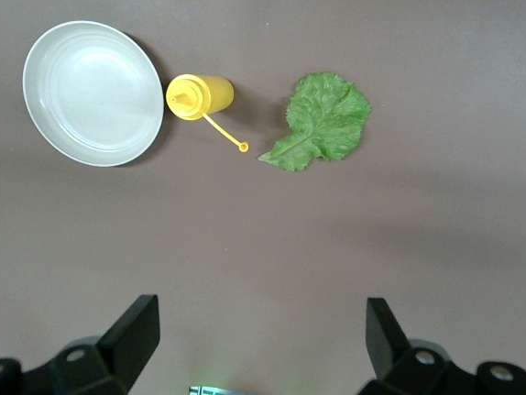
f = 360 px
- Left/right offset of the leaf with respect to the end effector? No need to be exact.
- Right 7 cm
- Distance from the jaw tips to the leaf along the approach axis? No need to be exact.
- 35 cm
